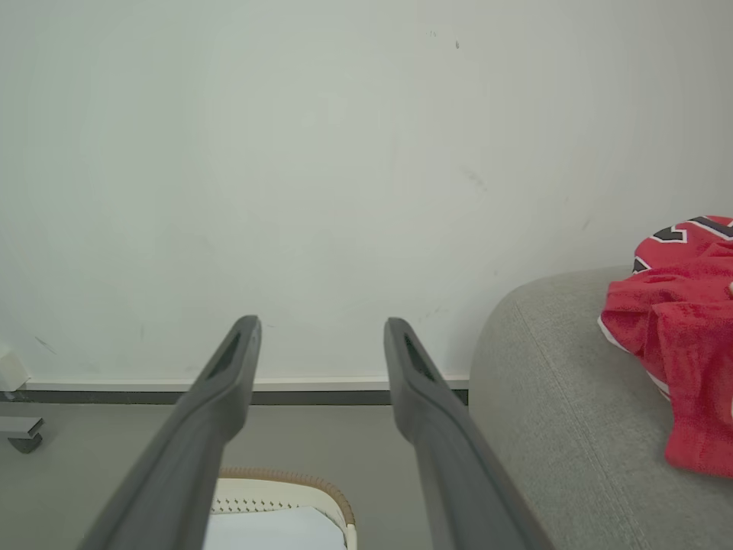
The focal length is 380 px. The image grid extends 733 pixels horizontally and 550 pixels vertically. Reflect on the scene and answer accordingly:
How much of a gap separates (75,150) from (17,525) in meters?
0.666

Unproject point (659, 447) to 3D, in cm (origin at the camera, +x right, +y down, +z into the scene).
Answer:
(18.9, 11.1, 24.1)

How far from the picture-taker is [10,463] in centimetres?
65.1

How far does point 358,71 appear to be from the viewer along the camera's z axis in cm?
50.4

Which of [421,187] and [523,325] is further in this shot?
[421,187]

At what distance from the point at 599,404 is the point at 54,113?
797mm

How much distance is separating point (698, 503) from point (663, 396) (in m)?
0.080

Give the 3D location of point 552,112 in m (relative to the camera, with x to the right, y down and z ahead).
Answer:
(0.239, -0.210, 0.516)

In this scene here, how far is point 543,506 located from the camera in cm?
27.5

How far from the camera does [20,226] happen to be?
62.0 cm

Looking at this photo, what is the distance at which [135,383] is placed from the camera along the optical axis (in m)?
0.766

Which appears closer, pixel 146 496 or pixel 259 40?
pixel 146 496

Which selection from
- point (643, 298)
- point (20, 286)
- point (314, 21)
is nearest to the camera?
point (643, 298)

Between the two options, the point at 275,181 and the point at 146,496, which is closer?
the point at 146,496

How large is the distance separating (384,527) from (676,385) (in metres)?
0.464

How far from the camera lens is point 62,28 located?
0.488 metres

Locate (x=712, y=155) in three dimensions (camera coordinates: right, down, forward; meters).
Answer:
(0.454, -0.158, 0.524)

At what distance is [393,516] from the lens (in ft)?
1.792

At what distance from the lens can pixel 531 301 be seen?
440mm

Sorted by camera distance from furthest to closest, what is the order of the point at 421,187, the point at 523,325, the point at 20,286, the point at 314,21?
1. the point at 20,286
2. the point at 421,187
3. the point at 314,21
4. the point at 523,325

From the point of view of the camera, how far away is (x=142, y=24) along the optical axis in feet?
1.595

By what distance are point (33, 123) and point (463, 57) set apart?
0.658 meters

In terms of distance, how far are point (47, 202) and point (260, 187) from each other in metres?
0.401
